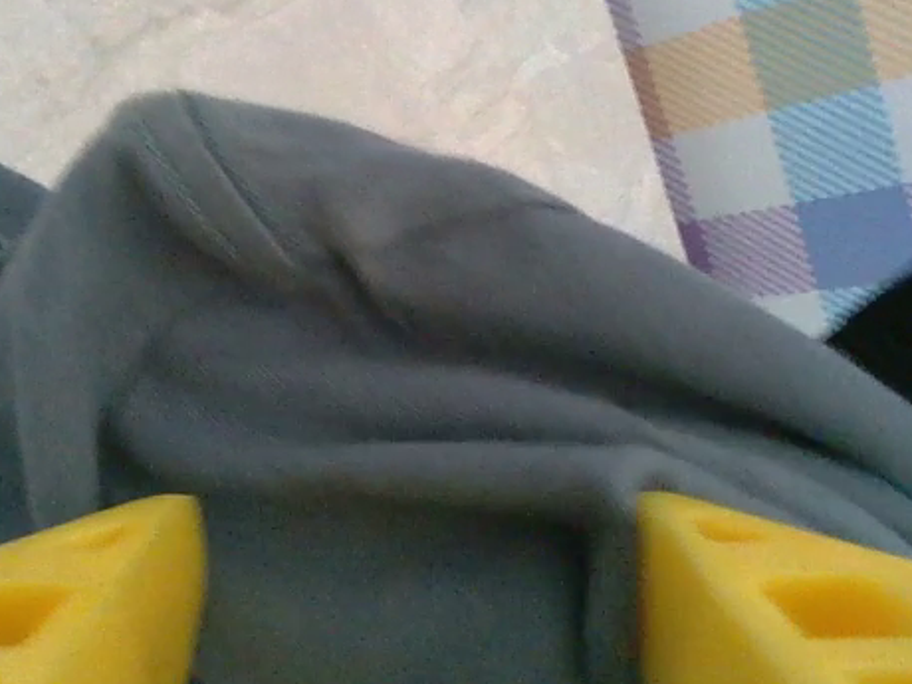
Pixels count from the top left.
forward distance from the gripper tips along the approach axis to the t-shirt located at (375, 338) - 1.9 cm.
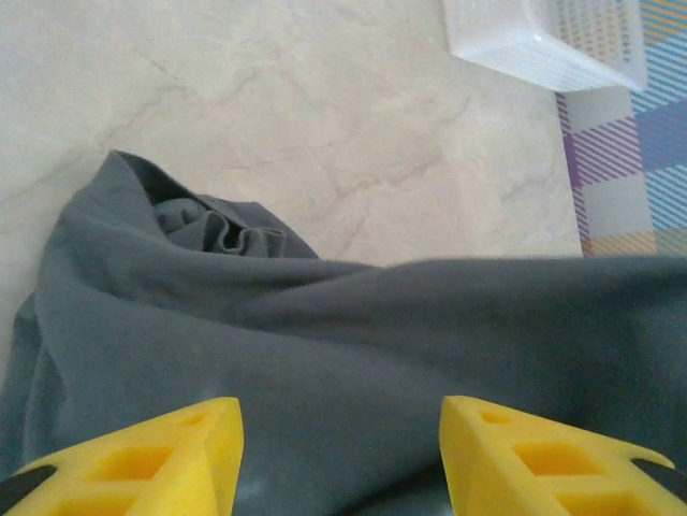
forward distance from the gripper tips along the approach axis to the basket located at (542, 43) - 36.4 cm.
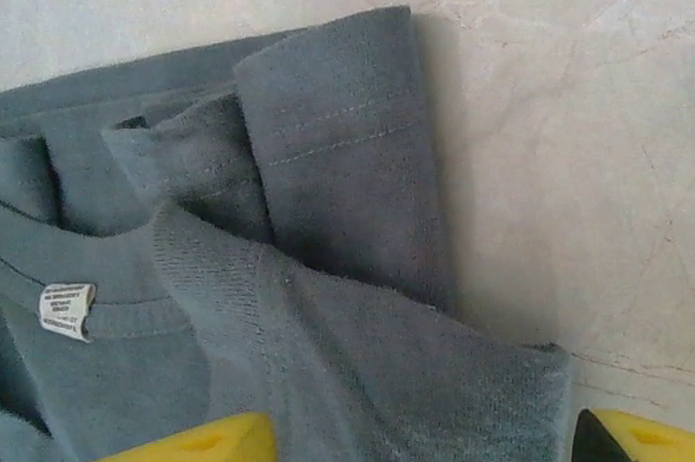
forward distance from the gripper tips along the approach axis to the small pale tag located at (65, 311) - 8.2 cm.
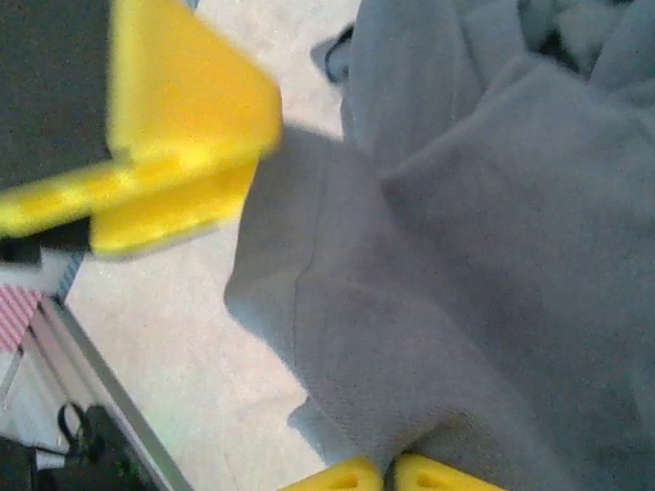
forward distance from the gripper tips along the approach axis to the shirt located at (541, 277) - 8.4 cm.
